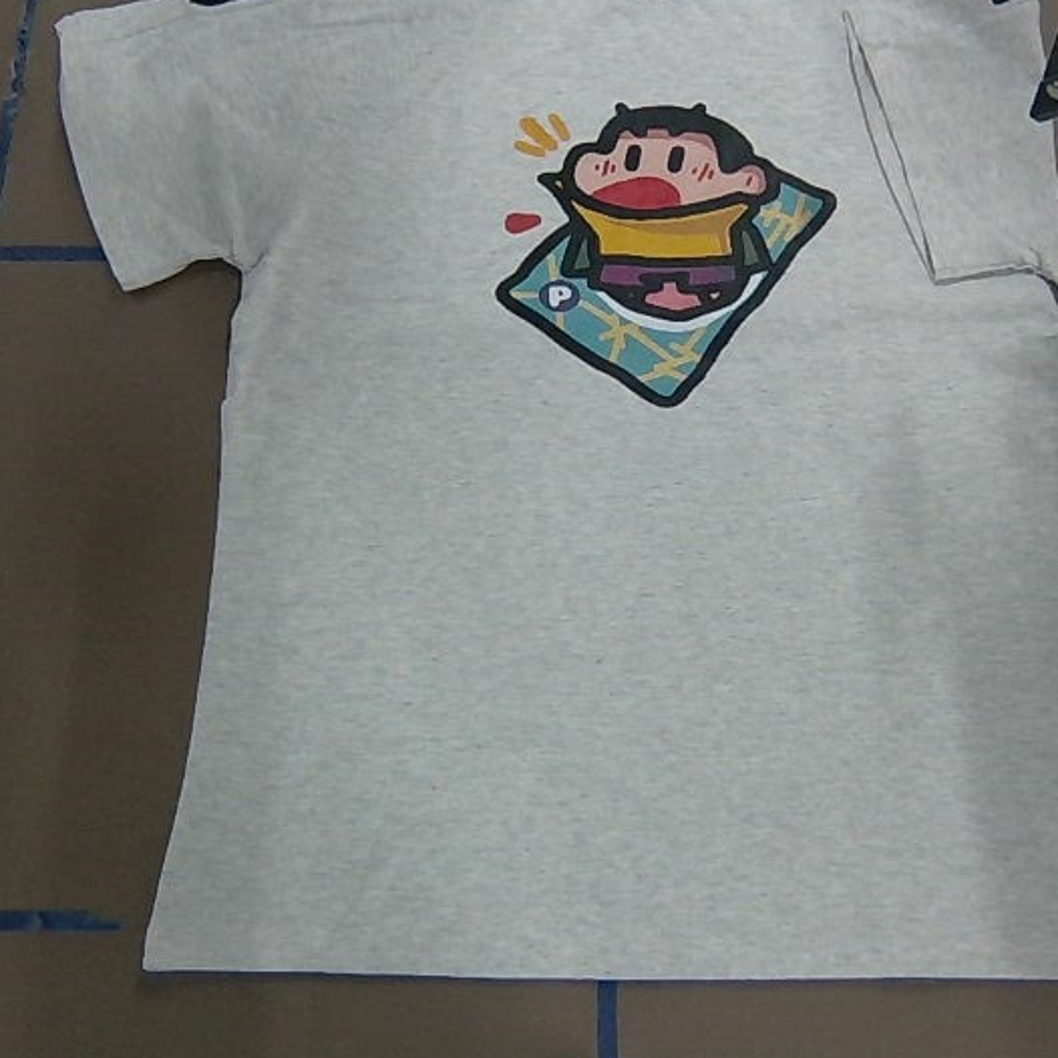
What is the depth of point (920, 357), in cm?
87.5
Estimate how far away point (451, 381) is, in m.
0.86
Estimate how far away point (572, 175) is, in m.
0.92
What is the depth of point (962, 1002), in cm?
74.4
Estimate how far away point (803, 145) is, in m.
0.93
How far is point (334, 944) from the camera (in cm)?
74.7
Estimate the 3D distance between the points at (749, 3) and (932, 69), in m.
0.14
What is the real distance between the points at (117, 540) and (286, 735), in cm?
15.7
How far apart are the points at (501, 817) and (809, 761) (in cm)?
17.3
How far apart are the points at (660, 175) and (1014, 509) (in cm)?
30.9
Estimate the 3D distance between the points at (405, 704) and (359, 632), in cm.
5.1
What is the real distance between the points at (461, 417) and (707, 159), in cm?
23.7
